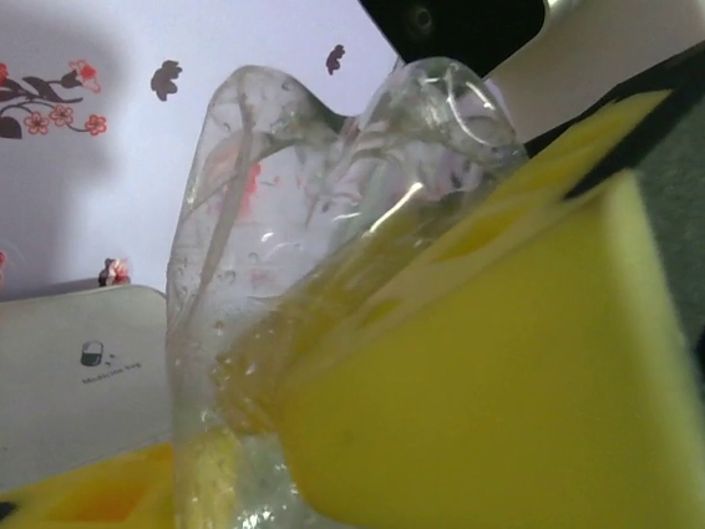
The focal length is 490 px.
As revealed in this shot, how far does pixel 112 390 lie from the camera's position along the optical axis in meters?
0.407

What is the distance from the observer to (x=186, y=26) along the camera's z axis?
20.00 inches

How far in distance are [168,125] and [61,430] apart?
0.336 m

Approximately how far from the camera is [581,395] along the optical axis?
45mm

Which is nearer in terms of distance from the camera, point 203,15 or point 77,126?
point 77,126

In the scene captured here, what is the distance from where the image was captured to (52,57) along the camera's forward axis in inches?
16.67

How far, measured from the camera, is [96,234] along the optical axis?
531mm

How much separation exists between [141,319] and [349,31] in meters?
0.489

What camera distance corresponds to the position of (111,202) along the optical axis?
20.77 inches

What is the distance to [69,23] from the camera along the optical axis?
42.1 cm

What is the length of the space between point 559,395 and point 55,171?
1.738 feet

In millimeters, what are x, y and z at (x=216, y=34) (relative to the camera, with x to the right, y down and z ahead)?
(-151, -255, 540)

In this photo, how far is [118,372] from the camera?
428 millimetres

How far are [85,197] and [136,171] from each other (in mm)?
61

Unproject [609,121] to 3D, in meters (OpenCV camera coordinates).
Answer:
(0.032, -0.018, 0.061)

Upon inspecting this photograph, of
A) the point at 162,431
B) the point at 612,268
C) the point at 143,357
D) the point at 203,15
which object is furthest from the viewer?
the point at 203,15

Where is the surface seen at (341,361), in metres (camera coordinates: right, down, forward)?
(-0.001, 0.011, 0.055)

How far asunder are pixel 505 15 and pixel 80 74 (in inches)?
17.89

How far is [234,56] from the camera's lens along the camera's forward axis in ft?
1.875

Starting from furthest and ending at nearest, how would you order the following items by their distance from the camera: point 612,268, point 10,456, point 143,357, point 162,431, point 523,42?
point 143,357 > point 162,431 > point 10,456 > point 523,42 > point 612,268

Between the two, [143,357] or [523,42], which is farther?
[143,357]

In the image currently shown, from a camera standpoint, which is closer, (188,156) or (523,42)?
(523,42)

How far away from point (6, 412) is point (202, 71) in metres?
0.389
